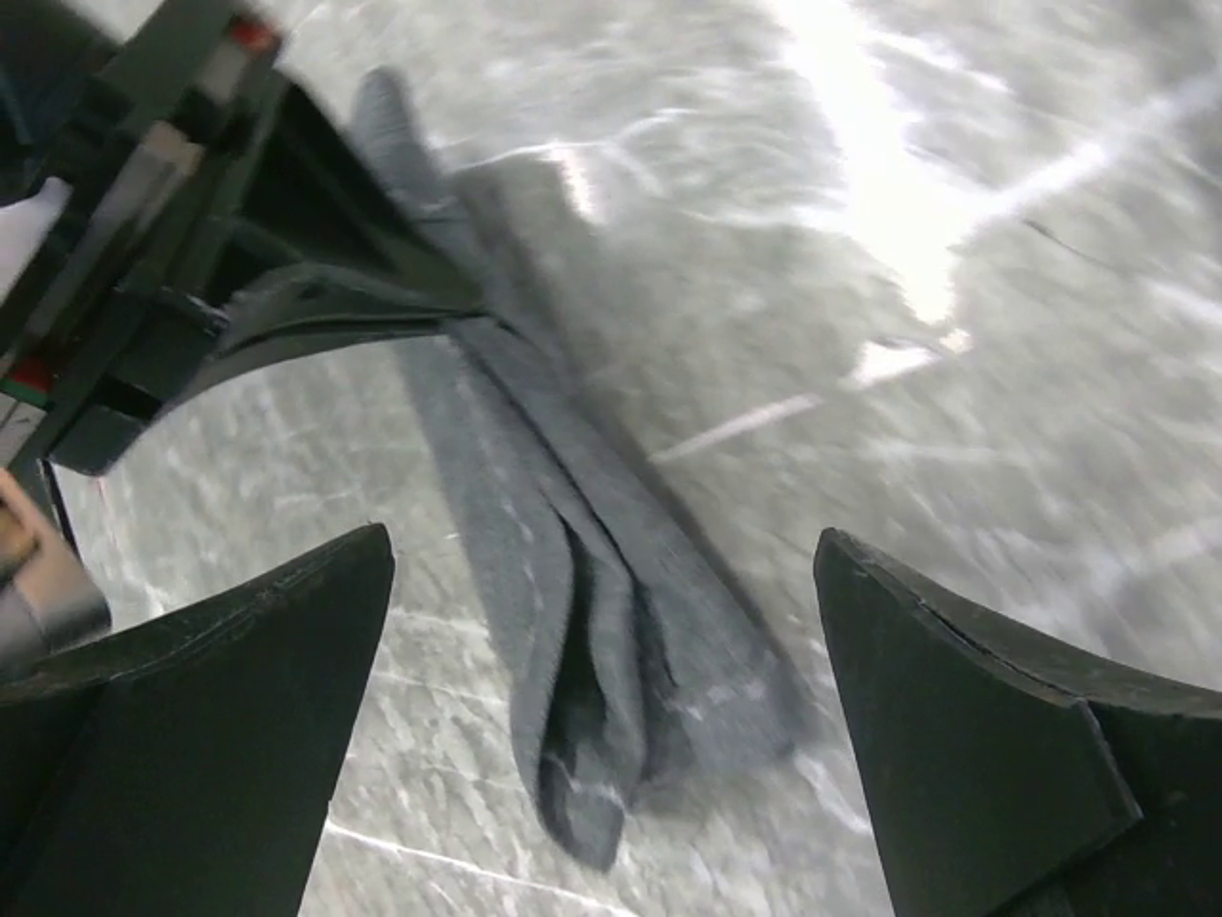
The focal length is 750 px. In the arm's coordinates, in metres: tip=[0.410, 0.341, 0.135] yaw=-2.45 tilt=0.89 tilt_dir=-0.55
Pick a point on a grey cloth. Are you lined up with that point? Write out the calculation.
Grey cloth: pixel (652, 679)
Where the gripper would land, going straight down: (741, 491)
Error right in the image: about -0.029 m
Error up in the image: about -0.066 m
Image right, in the arm's axes = (cos(yaw), sin(yaw)) = (cos(-2.45), sin(-2.45)) = (-0.770, -0.638)
Image up, in the arm's axes = (-sin(yaw), cos(yaw)) = (0.638, -0.770)
Move = error right * image right + error up * image up = -0.029 * (-0.770, -0.638) + (-0.066) * (0.638, -0.770) = (-0.020, 0.069) m
New position = tip + move = (0.410, 0.341) + (-0.020, 0.069) = (0.390, 0.410) m
Distance to move = sqrt((-0.020)^2 + 0.069^2) = 0.072 m
Lined up (within 0.02 m)? 0.072 >= 0.02, so no
